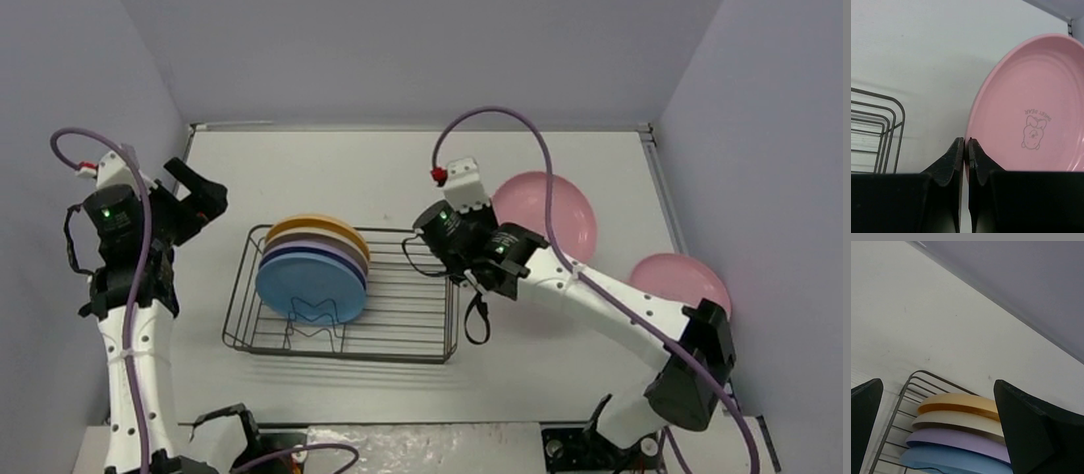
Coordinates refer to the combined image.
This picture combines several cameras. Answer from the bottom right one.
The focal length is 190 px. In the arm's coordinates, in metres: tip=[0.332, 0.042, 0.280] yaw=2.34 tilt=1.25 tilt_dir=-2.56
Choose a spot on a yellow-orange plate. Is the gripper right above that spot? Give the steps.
Yellow-orange plate: pixel (956, 403)
Going straight down, the gripper lands at: (874, 405)
Gap right in the picture ≈ 0.081 m
Gap up in the picture ≈ -0.005 m
Picture right, in the arm's axes = (cos(yaw), sin(yaw)) = (cos(2.34), sin(2.34)) = (-0.696, 0.718)
Picture up, in the arm's axes = (-sin(yaw), cos(yaw)) = (-0.718, -0.696)
Move = gap right * picture right + gap up * picture up = 0.081 * (-0.696, 0.718) + (-0.005) * (-0.718, -0.696) = (-0.053, 0.062) m
Target = tip + move = (0.332, 0.042) + (-0.053, 0.062) = (0.279, 0.104) m
Length of the move = sqrt((-0.053)^2 + 0.062^2) = 0.082 m
Lined up (within 0.02 m)? 0.082 >= 0.02, so no
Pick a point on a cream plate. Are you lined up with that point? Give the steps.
Cream plate: pixel (956, 420)
Going straight down, the gripper lands at: (874, 405)
Gap right in the picture ≈ 0.078 m
Gap up in the picture ≈ -0.028 m
Picture right, in the arm's axes = (cos(yaw), sin(yaw)) = (cos(2.34), sin(2.34)) = (-0.696, 0.718)
Picture up, in the arm's axes = (-sin(yaw), cos(yaw)) = (-0.718, -0.696)
Move = gap right * picture right + gap up * picture up = 0.078 * (-0.696, 0.718) + (-0.028) * (-0.718, -0.696) = (-0.034, 0.075) m
Target = tip + move = (0.332, 0.042) + (-0.034, 0.075) = (0.298, 0.117) m
Length of the move = sqrt((-0.034)^2 + 0.075^2) = 0.082 m
Lined up (within 0.02 m)? 0.082 >= 0.02, so no
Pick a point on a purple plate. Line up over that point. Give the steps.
Purple plate: pixel (956, 440)
Going straight down, the gripper lands at: (874, 405)
Gap right in the picture ≈ 0.075 m
Gap up in the picture ≈ -0.052 m
Picture right, in the arm's axes = (cos(yaw), sin(yaw)) = (cos(2.34), sin(2.34)) = (-0.696, 0.718)
Picture up, in the arm's axes = (-sin(yaw), cos(yaw)) = (-0.718, -0.696)
Move = gap right * picture right + gap up * picture up = 0.075 * (-0.696, 0.718) + (-0.052) * (-0.718, -0.696) = (-0.015, 0.090) m
Target = tip + move = (0.332, 0.042) + (-0.015, 0.090) = (0.317, 0.132) m
Length of the move = sqrt((-0.015)^2 + 0.090^2) = 0.091 m
Already lined up (within 0.02 m)? 0.091 >= 0.02, so no
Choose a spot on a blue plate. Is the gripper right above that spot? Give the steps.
Blue plate: pixel (952, 459)
Going straight down, the gripper lands at: (874, 405)
Gap right in the picture ≈ 0.068 m
Gap up in the picture ≈ -0.074 m
Picture right, in the arm's axes = (cos(yaw), sin(yaw)) = (cos(2.34), sin(2.34)) = (-0.696, 0.718)
Picture up, in the arm's axes = (-sin(yaw), cos(yaw)) = (-0.718, -0.696)
Move = gap right * picture right + gap up * picture up = 0.068 * (-0.696, 0.718) + (-0.074) * (-0.718, -0.696) = (0.006, 0.100) m
Target = tip + move = (0.332, 0.042) + (0.006, 0.100) = (0.338, 0.142) m
Length of the move = sqrt(0.006^2 + 0.100^2) = 0.100 m
Lined up (within 0.02 m)? 0.100 >= 0.02, so no
